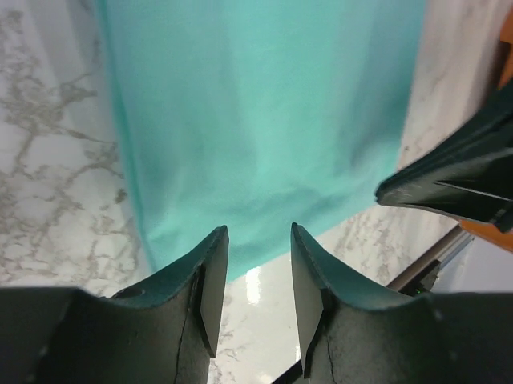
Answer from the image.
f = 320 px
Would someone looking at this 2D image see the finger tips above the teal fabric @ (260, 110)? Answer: no
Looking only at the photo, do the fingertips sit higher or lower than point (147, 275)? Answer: higher
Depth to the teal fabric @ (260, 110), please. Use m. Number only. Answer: 0.173
